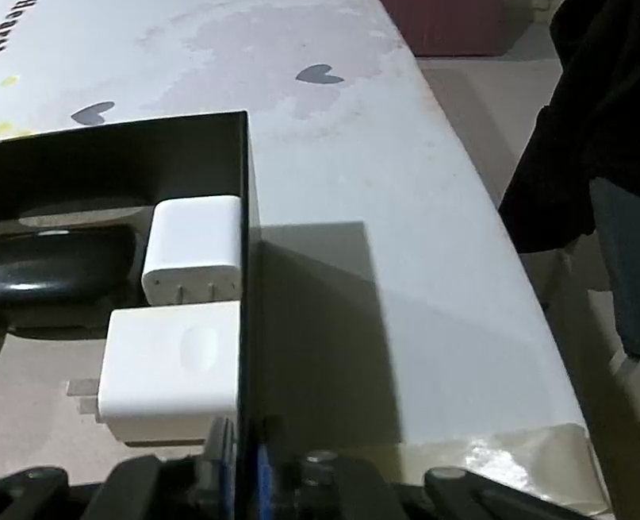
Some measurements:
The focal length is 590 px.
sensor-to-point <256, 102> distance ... 14.0 inches
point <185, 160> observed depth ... 9.4 inches
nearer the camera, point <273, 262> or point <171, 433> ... Point <171, 433>
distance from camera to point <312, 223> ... 11.0 inches
